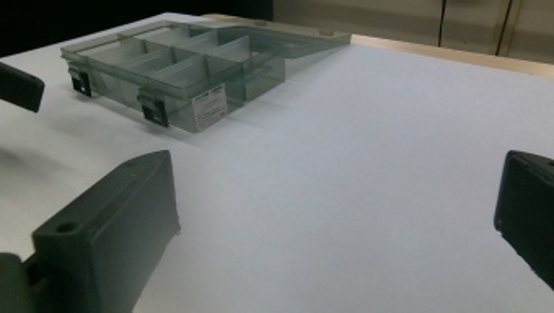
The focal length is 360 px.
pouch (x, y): no pouch visible
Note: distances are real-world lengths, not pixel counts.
direct distance the spot at pixel (528, 268)–the spot at pixel (488, 302): 1.2 inches
white label pixel: (211, 105)
